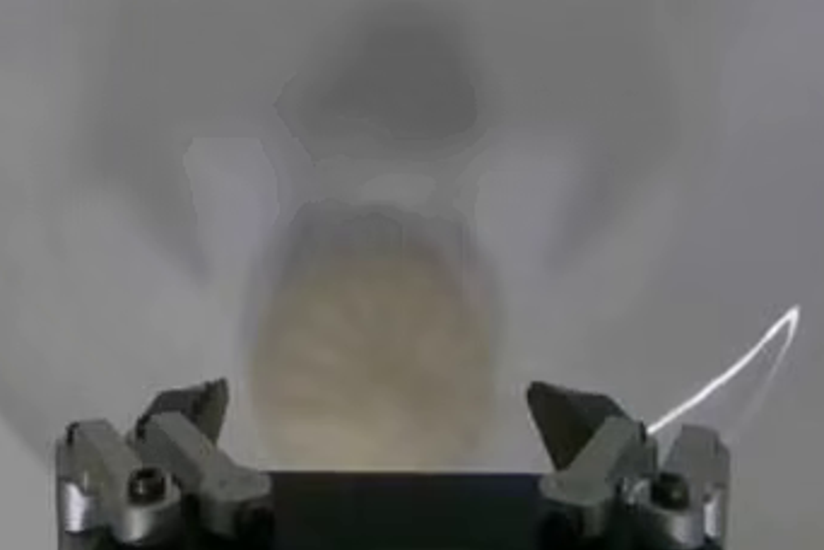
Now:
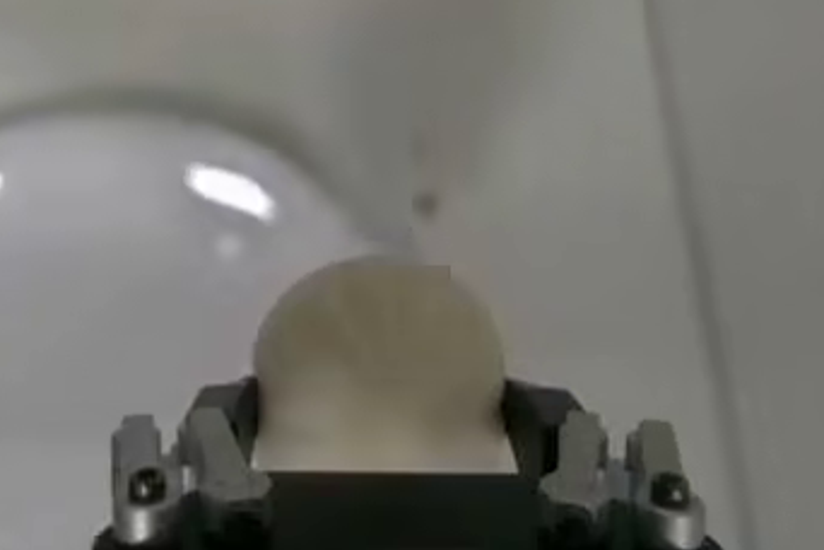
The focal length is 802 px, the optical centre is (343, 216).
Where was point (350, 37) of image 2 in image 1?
out of view
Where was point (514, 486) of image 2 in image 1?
on the gripper
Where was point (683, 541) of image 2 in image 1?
on the gripper
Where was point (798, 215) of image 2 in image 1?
out of view
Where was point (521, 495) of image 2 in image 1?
on the gripper
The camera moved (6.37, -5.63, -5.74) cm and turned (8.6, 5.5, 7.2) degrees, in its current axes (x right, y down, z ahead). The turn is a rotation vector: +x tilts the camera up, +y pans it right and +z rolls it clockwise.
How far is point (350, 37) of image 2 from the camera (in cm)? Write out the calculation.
In image 1: out of view, so can't triangulate
Estimated depth ≈ 36.6 cm
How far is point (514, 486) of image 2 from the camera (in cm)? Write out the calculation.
In image 1: it moves with the camera, so can't triangulate
Estimated depth ≈ 16.0 cm
